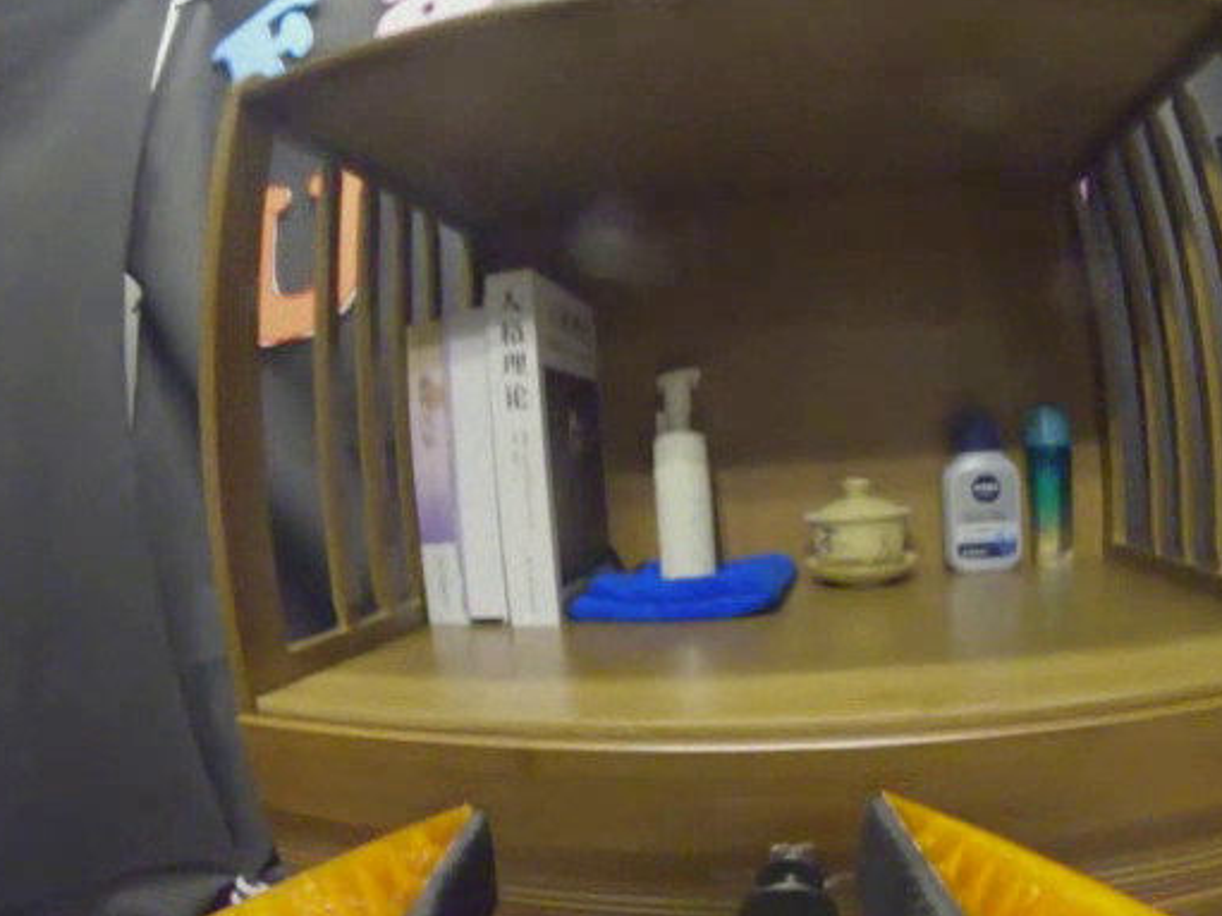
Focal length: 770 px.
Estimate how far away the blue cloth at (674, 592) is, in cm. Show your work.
Physical span ≈ 14.8 cm
Endpoints: (573, 603), (792, 581)
Span in the image = √((792 - 573)² + (603 - 581)²) = 220 px
Distance from the camera = focal length × physical span / span in the image = 770 × 14.8 / 220 = 51.8 cm
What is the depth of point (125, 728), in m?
0.91
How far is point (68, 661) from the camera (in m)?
0.83
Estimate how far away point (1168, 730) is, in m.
0.25
